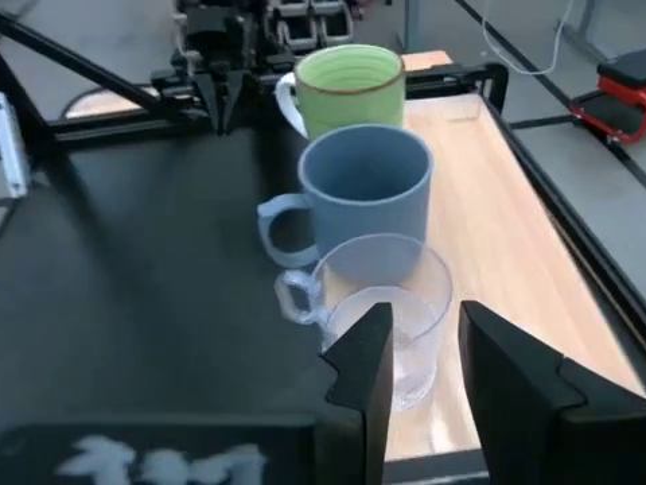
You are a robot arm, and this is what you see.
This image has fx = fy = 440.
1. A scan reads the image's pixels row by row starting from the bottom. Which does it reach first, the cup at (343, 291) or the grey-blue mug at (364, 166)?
the cup
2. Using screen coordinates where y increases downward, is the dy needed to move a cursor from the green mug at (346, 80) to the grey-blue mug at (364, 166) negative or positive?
positive
